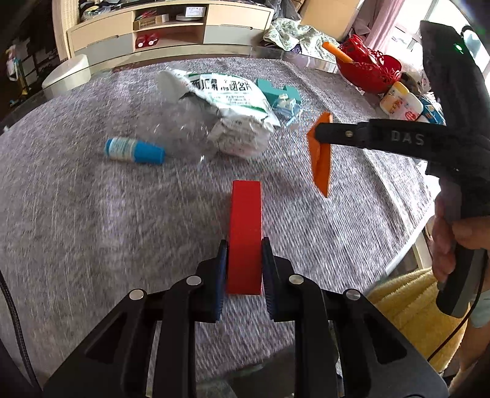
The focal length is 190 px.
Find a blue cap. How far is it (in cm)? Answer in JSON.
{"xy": [138, 150], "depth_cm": 13.4}
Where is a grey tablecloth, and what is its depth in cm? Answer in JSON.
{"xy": [92, 230], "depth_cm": 10.8}
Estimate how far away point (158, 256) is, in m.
0.115
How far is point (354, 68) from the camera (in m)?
0.338
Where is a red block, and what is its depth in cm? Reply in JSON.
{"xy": [245, 220], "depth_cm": 11.7}
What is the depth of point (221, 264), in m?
0.087
